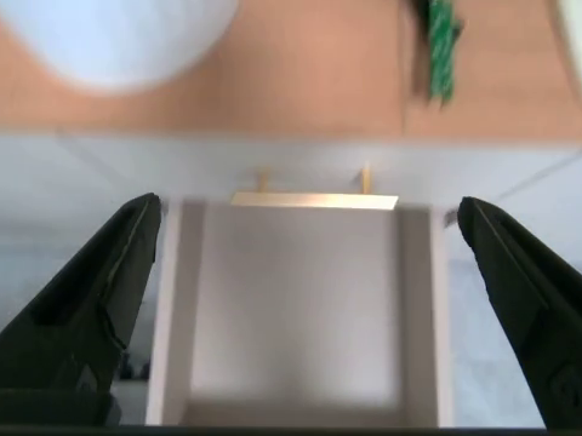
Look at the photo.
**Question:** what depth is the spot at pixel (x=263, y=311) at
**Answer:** 615 mm.

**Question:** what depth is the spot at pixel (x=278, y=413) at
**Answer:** 586 mm.

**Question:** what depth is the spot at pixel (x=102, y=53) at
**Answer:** 210 mm.

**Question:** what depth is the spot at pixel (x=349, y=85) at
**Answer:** 242 mm.

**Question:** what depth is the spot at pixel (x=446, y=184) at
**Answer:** 331 mm.

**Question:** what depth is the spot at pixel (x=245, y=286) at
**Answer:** 624 mm.

